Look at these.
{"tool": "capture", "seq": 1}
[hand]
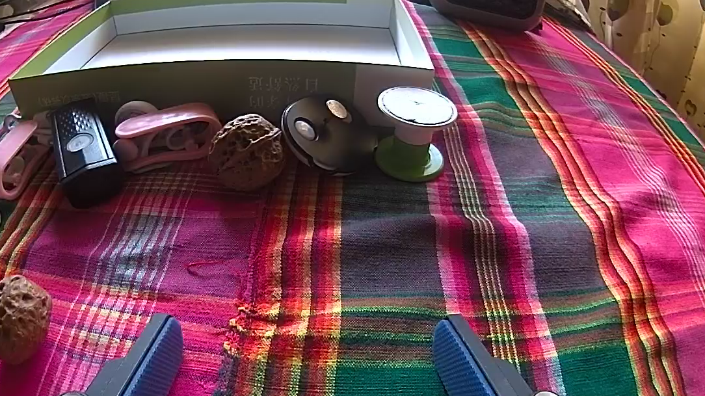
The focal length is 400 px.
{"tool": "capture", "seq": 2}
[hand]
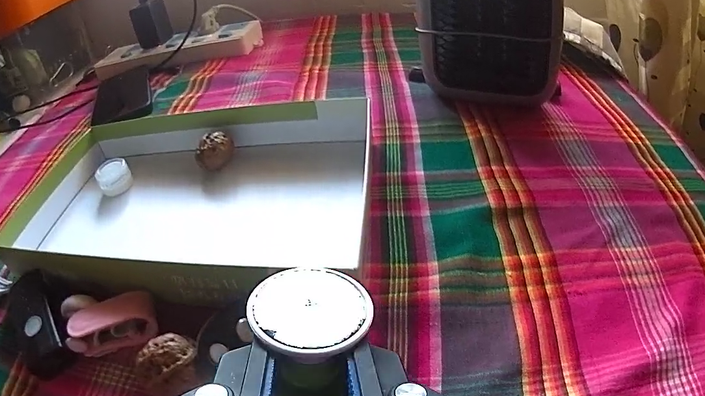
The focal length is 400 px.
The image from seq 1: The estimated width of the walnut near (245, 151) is 1.2 inches.
